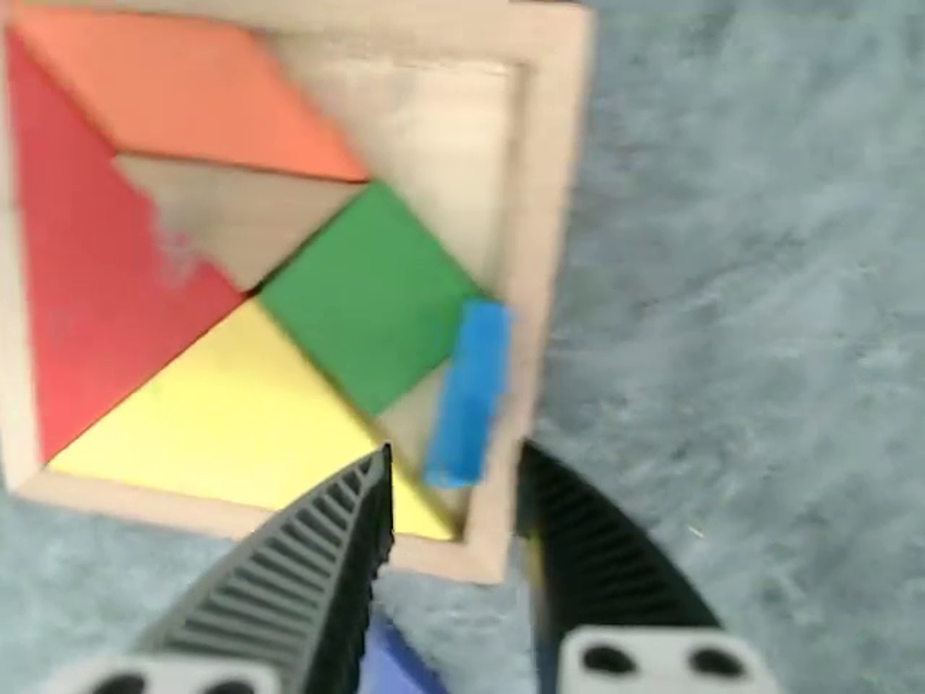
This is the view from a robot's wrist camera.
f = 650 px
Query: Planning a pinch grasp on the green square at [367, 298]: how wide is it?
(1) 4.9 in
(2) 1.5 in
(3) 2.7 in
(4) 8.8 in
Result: (2) 1.5 in
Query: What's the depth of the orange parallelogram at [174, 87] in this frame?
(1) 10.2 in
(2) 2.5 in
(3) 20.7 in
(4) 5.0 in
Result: (4) 5.0 in
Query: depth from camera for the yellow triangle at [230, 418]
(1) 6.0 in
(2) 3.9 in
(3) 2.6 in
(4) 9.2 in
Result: (1) 6.0 in
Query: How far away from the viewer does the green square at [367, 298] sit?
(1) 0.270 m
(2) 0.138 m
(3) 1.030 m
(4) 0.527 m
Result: (2) 0.138 m
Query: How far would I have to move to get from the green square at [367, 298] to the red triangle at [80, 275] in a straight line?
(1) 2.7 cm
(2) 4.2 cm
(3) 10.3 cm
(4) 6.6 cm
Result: (4) 6.6 cm
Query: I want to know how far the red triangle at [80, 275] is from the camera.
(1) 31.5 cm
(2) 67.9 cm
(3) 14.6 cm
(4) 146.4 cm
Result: (3) 14.6 cm
